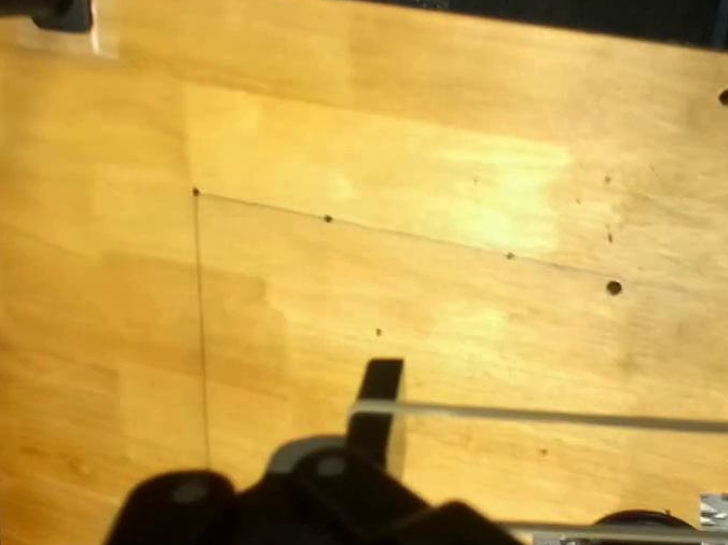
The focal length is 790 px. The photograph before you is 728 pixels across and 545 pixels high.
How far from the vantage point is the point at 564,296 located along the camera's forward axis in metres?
0.511

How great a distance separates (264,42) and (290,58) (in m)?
0.021

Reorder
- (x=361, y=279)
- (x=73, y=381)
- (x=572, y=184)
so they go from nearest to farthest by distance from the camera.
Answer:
(x=572, y=184) < (x=361, y=279) < (x=73, y=381)

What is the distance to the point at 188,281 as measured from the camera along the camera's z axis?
2.053ft

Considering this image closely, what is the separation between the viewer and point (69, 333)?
27.29 inches

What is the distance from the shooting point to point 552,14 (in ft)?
4.562

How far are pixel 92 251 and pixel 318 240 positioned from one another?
0.201 meters

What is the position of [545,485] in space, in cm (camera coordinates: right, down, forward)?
(13.0, 15.3, 55.5)

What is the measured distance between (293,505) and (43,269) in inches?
24.47

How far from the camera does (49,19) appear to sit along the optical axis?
602mm

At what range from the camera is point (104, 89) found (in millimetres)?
608

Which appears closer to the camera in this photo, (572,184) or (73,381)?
(572,184)

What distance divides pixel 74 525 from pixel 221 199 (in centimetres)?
37.3

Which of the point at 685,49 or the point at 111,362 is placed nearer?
the point at 685,49

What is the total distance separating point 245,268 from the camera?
0.602 meters

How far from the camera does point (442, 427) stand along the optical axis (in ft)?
1.879

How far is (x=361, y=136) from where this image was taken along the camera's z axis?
0.539 metres

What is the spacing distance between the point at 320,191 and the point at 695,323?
0.268 metres

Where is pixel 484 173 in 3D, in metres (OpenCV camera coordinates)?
(0.079, -0.065, 0.513)

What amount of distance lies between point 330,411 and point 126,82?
0.282 m

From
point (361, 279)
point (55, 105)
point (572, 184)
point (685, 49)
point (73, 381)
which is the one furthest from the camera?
point (73, 381)

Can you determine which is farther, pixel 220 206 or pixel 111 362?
pixel 111 362

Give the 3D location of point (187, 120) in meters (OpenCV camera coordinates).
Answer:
(-0.124, -0.109, 0.587)
